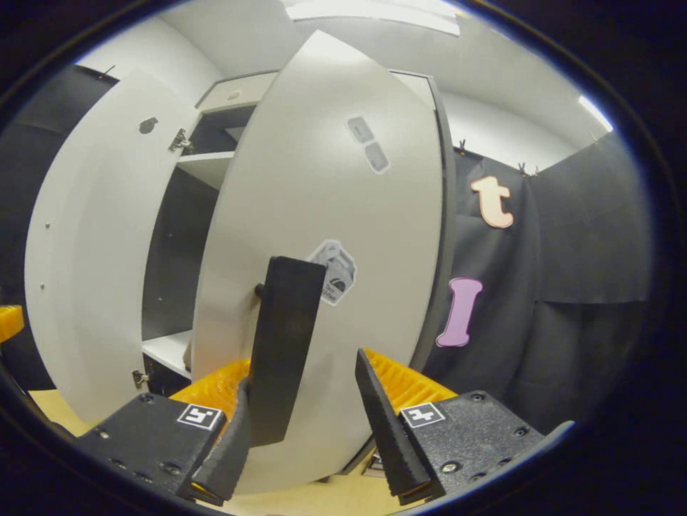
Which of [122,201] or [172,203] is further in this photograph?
[172,203]

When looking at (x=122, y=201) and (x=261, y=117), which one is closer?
(x=261, y=117)

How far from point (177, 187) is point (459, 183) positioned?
0.985m

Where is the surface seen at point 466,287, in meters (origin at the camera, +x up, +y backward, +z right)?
(-0.120, -0.763, 0.468)

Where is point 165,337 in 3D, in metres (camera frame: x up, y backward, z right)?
(-0.214, -0.382, -0.407)

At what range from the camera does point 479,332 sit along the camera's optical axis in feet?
2.455

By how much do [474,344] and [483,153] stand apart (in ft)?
3.129

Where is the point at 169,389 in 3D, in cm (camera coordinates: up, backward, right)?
(-39.4, -36.7, -43.4)

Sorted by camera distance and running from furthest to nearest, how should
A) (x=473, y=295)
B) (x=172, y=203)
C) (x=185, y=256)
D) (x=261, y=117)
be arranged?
(x=473, y=295) → (x=185, y=256) → (x=172, y=203) → (x=261, y=117)

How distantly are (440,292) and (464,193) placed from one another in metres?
0.784

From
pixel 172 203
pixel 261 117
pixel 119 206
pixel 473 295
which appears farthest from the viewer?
pixel 473 295

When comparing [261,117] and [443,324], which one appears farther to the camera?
[443,324]

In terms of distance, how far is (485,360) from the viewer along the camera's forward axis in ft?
2.396

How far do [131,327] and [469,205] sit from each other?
3.738 feet

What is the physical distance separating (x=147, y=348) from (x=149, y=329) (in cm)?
5.5

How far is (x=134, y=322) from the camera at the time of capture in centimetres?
28.7

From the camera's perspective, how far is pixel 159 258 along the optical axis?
1.201ft

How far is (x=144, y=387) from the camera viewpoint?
0.277 meters

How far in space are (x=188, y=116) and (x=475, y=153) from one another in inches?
43.64

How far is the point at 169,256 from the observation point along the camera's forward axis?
398mm

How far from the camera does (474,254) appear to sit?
30.53 inches

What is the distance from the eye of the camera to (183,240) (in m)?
0.440

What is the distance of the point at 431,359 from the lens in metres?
0.759
